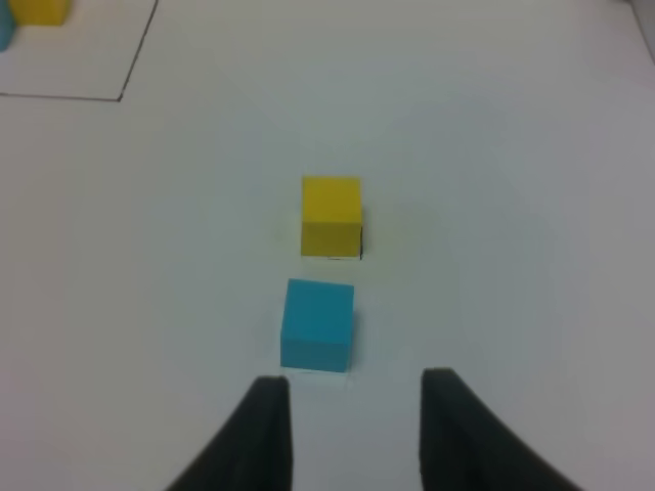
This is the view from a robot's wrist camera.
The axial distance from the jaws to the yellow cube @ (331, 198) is 30.2 centimetres.
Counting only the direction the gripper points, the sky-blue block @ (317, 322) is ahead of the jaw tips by 22.1 centimetres.
